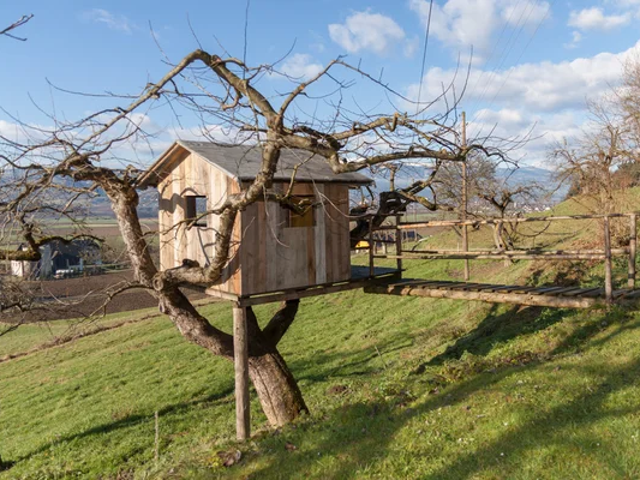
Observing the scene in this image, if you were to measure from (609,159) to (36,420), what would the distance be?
2176 cm

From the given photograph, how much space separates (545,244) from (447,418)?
2041cm

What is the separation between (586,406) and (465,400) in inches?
62.1

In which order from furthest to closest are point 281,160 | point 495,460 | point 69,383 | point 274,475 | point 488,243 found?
point 488,243 > point 69,383 > point 281,160 > point 274,475 > point 495,460

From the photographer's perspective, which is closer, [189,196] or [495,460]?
[495,460]

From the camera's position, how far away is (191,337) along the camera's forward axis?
994 centimetres

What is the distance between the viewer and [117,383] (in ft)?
52.9

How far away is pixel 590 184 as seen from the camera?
1902cm

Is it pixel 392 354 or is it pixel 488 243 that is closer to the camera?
pixel 392 354

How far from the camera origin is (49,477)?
970 cm

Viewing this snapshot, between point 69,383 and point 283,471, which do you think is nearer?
point 283,471

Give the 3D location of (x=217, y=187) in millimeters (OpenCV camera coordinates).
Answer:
(-1951, -1000, 9088)

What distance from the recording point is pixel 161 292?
9.54m

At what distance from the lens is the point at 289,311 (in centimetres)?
1111

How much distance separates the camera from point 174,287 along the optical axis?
9699mm

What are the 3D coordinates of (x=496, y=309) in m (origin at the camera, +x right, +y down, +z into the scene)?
(5.28, 2.06, 14.06)

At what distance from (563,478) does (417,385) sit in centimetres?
372

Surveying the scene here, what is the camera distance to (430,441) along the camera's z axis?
226 inches

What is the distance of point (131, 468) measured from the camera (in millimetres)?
9510

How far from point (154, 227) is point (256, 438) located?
7641 mm

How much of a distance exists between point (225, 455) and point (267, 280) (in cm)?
302

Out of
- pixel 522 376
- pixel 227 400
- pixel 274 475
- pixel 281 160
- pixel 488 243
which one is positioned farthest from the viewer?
pixel 488 243

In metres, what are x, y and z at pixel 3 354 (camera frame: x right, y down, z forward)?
(-16.66, 6.03, 25.16)
